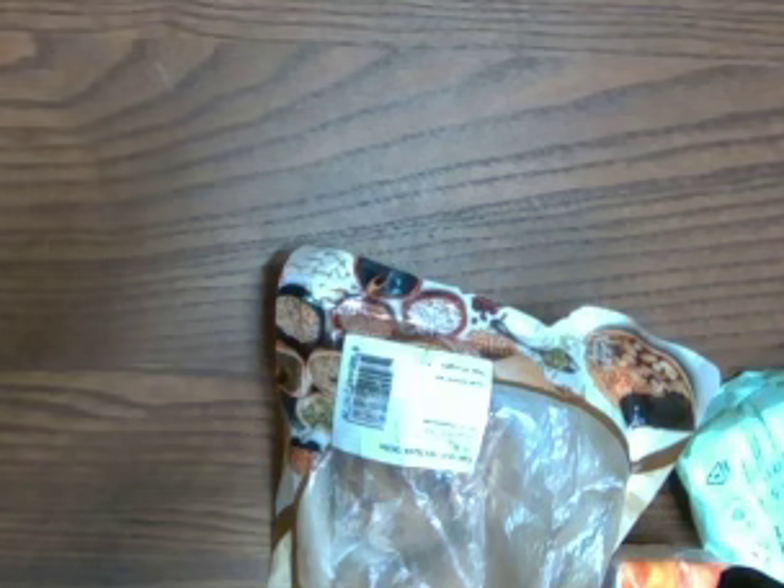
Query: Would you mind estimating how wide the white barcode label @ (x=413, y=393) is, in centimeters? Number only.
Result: 4.8
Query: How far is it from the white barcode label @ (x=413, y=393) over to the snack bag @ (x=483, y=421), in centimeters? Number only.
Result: 2.4
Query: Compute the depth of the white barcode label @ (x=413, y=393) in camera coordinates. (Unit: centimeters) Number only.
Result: 27.0
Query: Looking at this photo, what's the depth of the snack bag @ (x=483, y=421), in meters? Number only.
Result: 0.270
